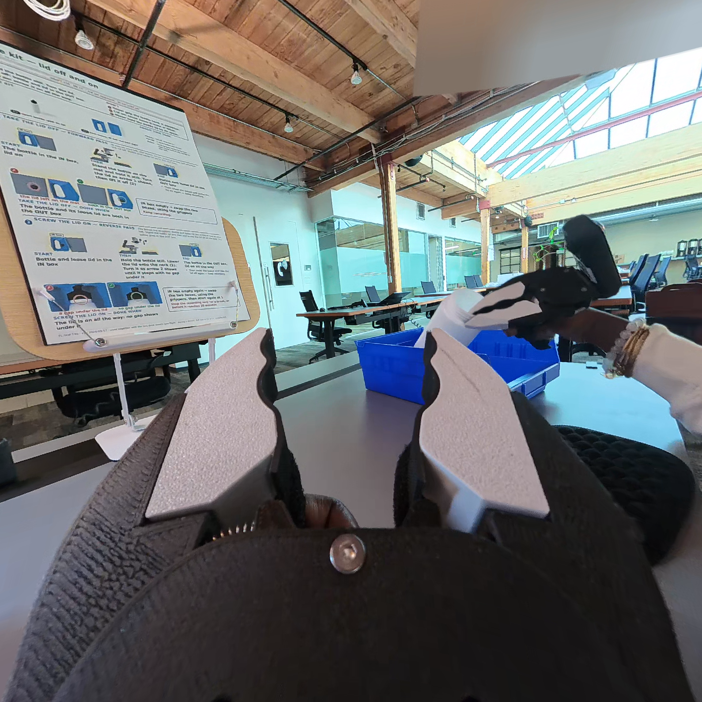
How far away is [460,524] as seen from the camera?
6.7 centimetres

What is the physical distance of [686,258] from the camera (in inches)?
181.35

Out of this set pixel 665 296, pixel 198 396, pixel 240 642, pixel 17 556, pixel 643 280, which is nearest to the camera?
pixel 240 642

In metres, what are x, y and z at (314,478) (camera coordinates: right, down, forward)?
(-0.040, 0.139, 0.322)

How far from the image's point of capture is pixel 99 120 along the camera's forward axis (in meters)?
0.471

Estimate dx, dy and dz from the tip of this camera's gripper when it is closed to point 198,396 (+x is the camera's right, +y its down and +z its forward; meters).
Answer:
(-0.045, 0.023, -0.056)

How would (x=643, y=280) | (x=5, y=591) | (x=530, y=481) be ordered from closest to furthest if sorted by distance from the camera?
(x=530, y=481) < (x=5, y=591) < (x=643, y=280)

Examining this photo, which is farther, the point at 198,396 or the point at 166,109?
the point at 166,109

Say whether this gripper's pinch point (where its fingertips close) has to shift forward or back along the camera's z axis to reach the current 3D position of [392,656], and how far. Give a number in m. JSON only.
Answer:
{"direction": "back", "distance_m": 0.104}

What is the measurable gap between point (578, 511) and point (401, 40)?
4.041m

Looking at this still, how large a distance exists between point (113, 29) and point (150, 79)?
0.664 m

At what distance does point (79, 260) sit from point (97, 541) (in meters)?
0.508

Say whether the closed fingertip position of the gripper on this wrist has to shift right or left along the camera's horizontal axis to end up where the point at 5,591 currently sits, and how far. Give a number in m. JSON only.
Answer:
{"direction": "left", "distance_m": 0.255}

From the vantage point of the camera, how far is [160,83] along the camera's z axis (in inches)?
132.97

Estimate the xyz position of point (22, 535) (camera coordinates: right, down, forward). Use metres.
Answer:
(-0.306, 0.172, 0.275)

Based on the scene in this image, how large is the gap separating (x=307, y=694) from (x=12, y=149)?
2.081 ft

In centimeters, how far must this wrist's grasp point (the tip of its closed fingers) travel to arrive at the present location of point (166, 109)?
70.7

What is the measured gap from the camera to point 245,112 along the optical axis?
4001mm

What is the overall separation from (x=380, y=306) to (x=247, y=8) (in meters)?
2.881

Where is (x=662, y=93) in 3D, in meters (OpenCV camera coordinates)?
(4.390, -3.627, 4.153)

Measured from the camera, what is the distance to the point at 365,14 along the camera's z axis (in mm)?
2471

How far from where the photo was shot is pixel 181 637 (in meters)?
0.041

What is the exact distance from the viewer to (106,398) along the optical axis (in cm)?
142.2

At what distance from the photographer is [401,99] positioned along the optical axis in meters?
4.034

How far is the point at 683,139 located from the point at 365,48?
521.0 cm

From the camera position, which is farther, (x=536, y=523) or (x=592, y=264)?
(x=592, y=264)
